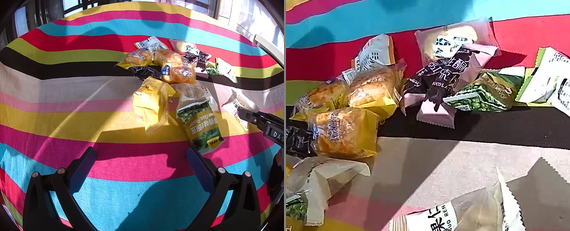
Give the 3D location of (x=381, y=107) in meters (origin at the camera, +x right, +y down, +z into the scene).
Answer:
(-0.040, -0.008, 0.228)

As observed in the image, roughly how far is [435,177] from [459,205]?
1.21 inches

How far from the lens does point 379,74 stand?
250 millimetres

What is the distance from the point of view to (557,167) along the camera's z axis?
0.475 feet

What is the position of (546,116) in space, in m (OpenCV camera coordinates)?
(0.086, -0.002, 0.182)

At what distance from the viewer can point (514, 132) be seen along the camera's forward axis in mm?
179

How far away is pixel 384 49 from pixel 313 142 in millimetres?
132

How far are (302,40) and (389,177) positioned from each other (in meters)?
0.344

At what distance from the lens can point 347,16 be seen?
0.367 meters

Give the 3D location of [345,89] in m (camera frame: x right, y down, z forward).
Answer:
(-0.088, -0.031, 0.273)

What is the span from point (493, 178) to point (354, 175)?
4.05 inches

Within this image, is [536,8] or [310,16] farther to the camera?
[310,16]

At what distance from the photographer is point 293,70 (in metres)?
0.378

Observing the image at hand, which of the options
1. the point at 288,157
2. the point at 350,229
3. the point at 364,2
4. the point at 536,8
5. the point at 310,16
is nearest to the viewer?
the point at 350,229

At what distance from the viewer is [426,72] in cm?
24.3

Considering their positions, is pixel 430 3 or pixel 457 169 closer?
pixel 457 169

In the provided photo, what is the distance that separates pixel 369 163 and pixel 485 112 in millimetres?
98

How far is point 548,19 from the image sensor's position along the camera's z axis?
233mm

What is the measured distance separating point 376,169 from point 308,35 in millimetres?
323

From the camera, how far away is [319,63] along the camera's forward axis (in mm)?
365

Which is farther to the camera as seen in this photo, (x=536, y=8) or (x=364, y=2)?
(x=364, y=2)

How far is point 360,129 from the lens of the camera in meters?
0.202

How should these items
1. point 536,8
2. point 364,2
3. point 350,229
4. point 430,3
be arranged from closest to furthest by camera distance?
point 350,229
point 536,8
point 430,3
point 364,2
